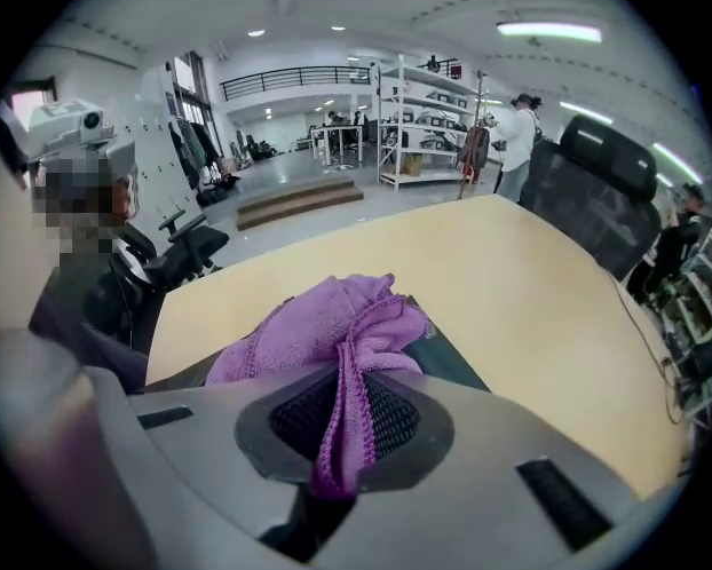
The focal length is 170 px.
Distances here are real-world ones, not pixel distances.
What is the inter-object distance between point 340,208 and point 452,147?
2.631 m

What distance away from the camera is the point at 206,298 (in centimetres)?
23.0

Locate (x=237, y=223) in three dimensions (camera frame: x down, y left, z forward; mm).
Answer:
(-823, 1593, 1985)

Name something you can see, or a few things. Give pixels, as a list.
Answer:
- purple cloth (322, 325)

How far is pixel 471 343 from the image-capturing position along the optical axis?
6.77 inches

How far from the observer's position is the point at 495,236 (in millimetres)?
315

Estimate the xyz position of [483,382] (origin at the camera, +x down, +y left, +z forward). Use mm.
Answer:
(94, -123, 134)

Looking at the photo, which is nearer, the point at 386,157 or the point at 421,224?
the point at 421,224

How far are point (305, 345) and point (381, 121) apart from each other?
339.3 centimetres

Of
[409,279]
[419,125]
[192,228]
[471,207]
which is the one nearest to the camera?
[409,279]

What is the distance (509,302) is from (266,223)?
2.513m

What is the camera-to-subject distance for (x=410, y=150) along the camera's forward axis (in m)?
2.234

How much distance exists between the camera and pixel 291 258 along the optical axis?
0.936 feet

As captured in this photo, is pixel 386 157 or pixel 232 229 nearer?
pixel 232 229

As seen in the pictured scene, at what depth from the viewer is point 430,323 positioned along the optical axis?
182mm

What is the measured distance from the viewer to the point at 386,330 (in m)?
0.115

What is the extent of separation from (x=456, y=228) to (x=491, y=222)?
12.8 cm

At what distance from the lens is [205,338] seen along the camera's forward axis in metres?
0.183
